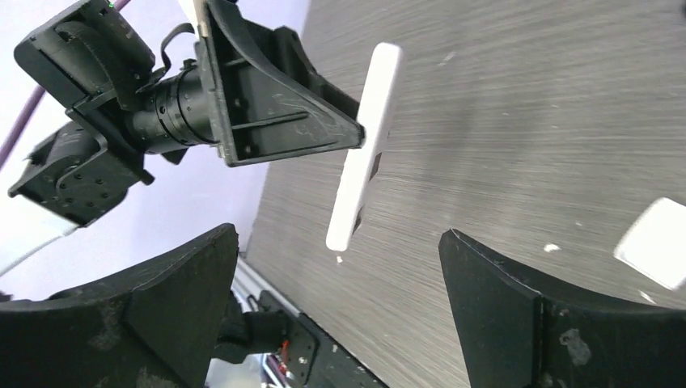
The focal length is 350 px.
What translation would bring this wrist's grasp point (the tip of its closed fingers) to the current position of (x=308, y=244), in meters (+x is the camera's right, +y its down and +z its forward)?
(-0.056, 0.063, 0.416)

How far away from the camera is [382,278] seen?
420 millimetres

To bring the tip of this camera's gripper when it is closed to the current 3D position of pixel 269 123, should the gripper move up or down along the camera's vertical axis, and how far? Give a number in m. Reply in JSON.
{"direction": "up", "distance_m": 0.061}

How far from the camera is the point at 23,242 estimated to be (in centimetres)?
28.2

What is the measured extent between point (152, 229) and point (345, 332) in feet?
1.625

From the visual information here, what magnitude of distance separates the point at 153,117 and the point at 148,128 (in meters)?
0.011

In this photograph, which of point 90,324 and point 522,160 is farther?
point 522,160

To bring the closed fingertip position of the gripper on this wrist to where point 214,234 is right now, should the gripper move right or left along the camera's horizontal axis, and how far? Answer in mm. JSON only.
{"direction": "left", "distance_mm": 45}

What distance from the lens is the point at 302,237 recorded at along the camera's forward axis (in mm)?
586

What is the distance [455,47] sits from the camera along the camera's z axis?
39.7 centimetres

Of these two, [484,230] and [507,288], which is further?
[484,230]

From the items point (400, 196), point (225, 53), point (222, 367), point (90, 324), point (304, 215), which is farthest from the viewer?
point (222, 367)

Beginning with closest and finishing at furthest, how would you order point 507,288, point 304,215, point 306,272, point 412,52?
1. point 507,288
2. point 412,52
3. point 306,272
4. point 304,215

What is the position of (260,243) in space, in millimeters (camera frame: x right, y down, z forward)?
(-173, 99, 713)

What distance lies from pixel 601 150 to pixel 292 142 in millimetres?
231

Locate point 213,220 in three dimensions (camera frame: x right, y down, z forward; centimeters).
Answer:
(-29.8, 5.7, 79.2)

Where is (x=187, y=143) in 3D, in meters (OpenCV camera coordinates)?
(-0.124, -0.041, 0.275)

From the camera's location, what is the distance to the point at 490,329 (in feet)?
0.325

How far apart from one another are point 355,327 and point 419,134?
9.92 inches

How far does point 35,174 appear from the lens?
0.254 m

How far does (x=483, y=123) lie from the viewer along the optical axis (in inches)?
13.74

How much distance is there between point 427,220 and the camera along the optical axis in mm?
381

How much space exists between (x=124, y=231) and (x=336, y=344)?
50.6 centimetres

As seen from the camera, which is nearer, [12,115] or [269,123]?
[269,123]

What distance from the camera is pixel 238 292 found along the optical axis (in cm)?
73.9

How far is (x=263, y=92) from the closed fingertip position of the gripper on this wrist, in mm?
113

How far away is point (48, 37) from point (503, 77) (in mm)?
362
